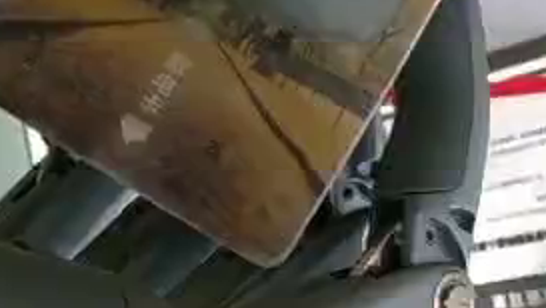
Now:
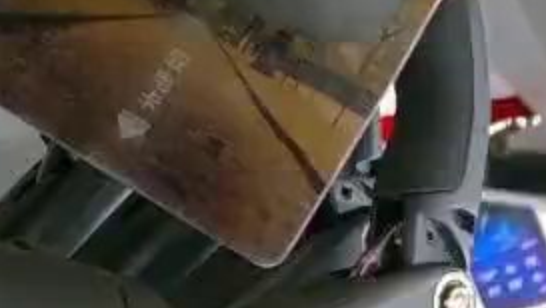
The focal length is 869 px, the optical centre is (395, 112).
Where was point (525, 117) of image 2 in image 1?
hidden
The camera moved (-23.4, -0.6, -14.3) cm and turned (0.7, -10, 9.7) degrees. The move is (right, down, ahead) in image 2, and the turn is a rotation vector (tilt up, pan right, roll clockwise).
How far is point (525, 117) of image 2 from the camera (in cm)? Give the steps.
Match in image 1: hidden, so can't triangulate
Depth ≈ 152.3 cm
